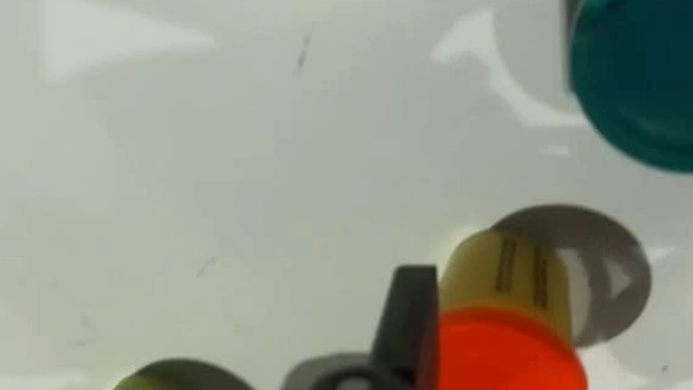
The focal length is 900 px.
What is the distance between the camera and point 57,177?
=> ~291 millimetres
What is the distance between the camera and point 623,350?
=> ~271 millimetres
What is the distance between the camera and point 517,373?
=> ~222 millimetres
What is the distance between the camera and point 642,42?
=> ~174 millimetres
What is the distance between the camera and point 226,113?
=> ~265 millimetres
